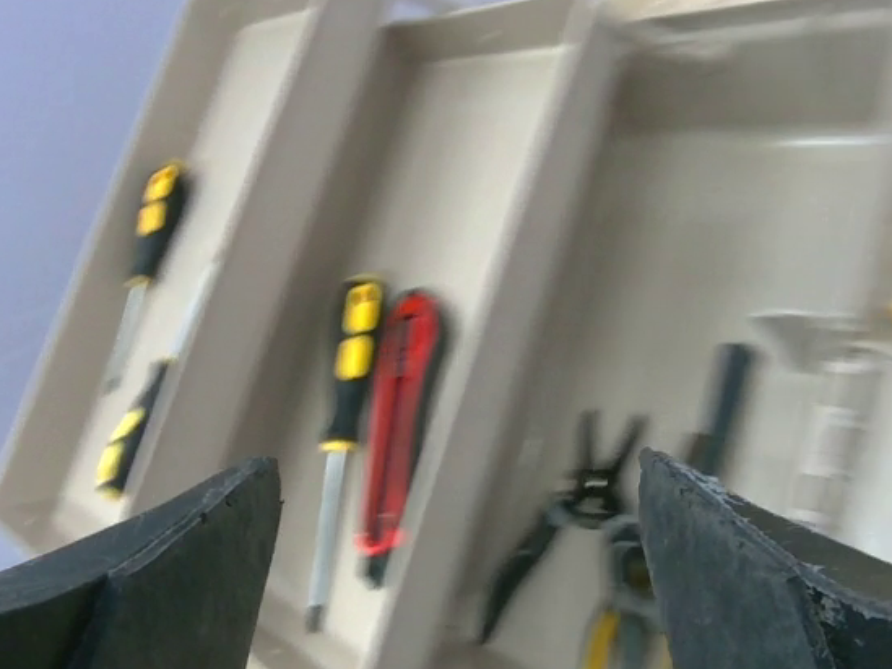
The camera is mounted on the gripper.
Operator: which way to nudge the arm for the red utility knife located at <415, 322>, left or right
Robot: Left
Operator: how far to the black-and-yellow screwdriver located at <124, 444> from the fingertips
No need to be exact.
Robot: 0.31 m
Operator: Can you confirm the jaws are lined up with the toolbox located at <579, 168> to within 0.05 m?
Robot: No
